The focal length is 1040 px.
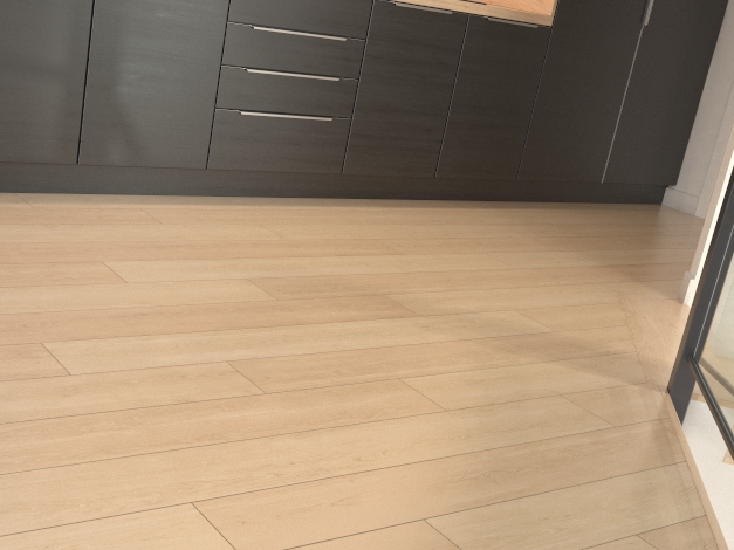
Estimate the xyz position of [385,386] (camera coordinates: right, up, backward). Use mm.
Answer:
(43, -261, -2420)

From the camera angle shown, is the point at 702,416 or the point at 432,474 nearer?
the point at 432,474

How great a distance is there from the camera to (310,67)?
393 cm

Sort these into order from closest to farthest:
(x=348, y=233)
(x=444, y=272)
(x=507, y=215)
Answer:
(x=444, y=272)
(x=348, y=233)
(x=507, y=215)

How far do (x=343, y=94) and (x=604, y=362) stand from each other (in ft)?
5.49

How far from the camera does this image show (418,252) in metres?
3.68

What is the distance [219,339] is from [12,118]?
4.25 ft

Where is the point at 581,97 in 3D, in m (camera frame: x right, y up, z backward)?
(0.99, 0.82, -4.88)

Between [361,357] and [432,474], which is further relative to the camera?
[361,357]

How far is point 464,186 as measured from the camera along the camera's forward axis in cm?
469

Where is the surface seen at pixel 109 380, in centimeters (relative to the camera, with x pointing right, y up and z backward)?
(-54, -22, -216)

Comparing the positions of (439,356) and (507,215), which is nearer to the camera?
(439,356)

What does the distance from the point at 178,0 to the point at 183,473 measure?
6.99ft

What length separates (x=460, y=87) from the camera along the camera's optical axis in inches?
174

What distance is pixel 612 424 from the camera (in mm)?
2464

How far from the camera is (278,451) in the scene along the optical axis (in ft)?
6.56

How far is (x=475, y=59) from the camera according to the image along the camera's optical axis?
14.5 ft

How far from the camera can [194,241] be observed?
10.8ft

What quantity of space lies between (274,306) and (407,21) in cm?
174

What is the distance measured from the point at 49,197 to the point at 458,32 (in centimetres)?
182

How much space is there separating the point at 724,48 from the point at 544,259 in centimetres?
209

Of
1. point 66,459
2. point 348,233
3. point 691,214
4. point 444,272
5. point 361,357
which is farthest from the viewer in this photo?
point 691,214

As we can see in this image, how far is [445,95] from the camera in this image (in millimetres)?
4373
